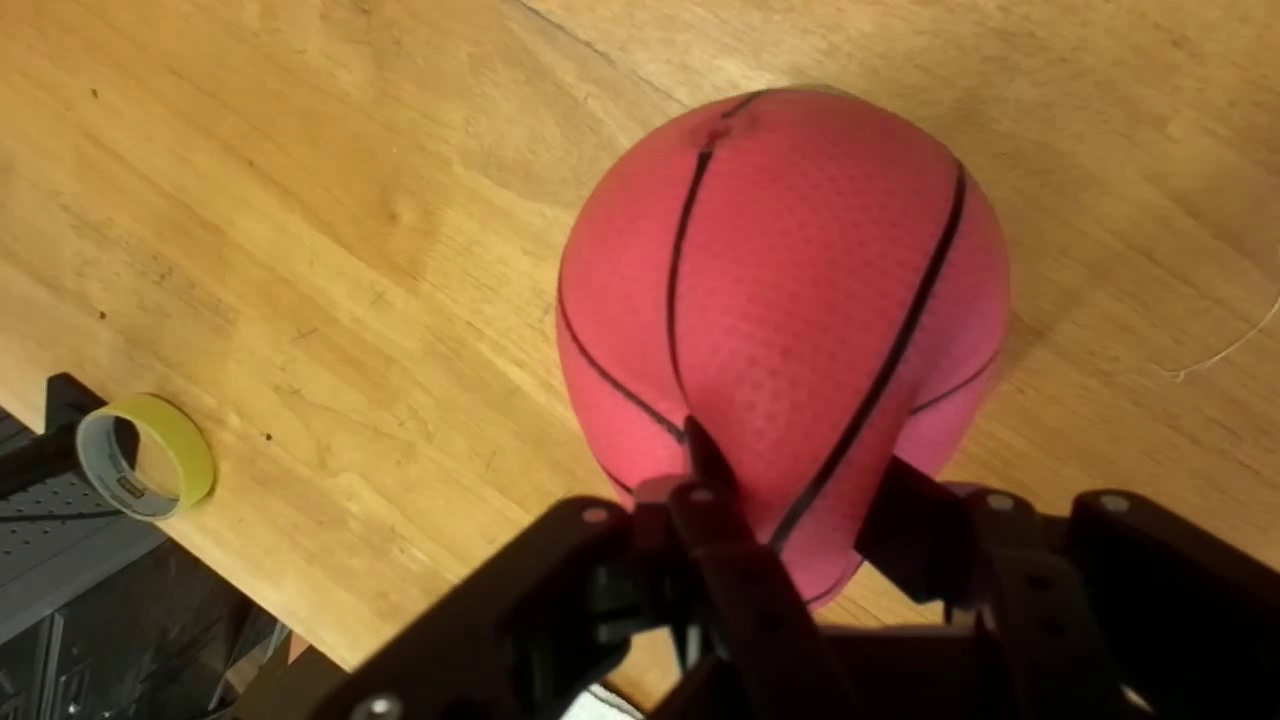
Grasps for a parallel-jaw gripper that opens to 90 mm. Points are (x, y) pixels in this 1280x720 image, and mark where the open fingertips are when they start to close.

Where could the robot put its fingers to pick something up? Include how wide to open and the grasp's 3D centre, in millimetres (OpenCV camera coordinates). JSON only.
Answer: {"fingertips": [[118, 395], [194, 510]], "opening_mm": 90, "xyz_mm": [-325, 60, 490]}

